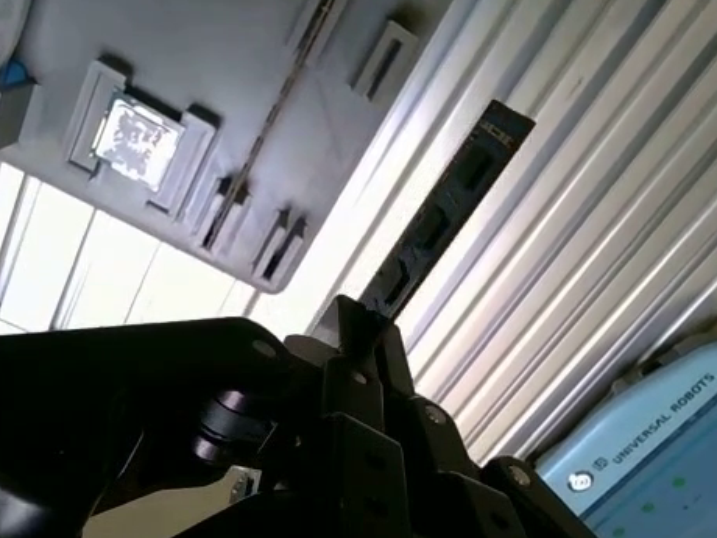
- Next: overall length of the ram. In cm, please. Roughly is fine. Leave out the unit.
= 5
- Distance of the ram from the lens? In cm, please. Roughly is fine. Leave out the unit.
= 14
